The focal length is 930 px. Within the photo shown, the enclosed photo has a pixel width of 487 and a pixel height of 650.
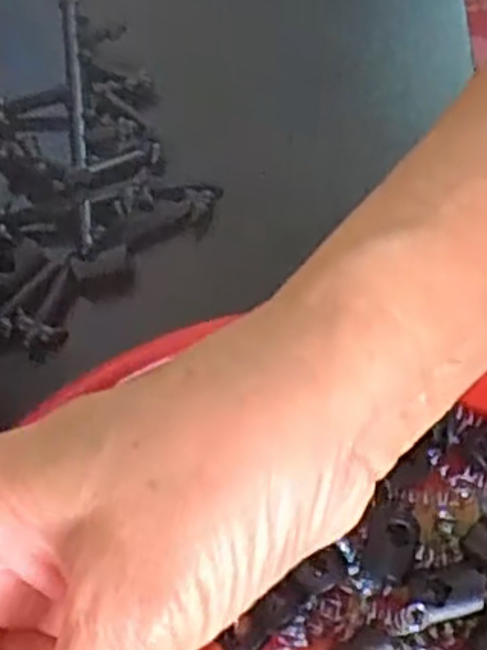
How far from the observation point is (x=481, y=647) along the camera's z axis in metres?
0.250

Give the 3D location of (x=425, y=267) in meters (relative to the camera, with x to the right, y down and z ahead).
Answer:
(0.040, -0.013, 0.202)

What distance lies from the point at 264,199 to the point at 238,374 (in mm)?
291

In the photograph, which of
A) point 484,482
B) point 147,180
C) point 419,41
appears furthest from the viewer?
point 419,41

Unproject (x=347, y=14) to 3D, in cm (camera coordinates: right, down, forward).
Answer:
(4.5, -13.4, 39.7)

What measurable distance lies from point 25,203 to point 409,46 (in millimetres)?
176

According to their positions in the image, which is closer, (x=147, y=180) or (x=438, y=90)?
(x=147, y=180)

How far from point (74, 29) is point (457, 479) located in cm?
23.1

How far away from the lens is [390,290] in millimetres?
196

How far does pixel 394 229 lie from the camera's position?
8.00 inches

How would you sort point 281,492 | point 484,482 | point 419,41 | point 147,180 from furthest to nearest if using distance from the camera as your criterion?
point 419,41 > point 147,180 > point 484,482 > point 281,492

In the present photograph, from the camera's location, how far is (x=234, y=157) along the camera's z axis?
0.451 m

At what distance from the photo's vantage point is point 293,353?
184 millimetres

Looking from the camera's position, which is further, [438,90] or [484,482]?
[438,90]

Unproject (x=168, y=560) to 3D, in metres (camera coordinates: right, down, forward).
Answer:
(-0.013, 0.042, 0.169)

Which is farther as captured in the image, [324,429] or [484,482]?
[484,482]

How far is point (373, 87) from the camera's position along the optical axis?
1.354 ft

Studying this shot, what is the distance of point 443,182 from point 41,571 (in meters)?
0.123

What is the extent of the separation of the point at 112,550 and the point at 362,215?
3.53 inches

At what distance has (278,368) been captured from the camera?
0.597 feet

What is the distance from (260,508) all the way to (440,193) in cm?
8.7

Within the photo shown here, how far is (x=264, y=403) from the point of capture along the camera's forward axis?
6.98 inches

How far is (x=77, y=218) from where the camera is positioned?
33.5 cm
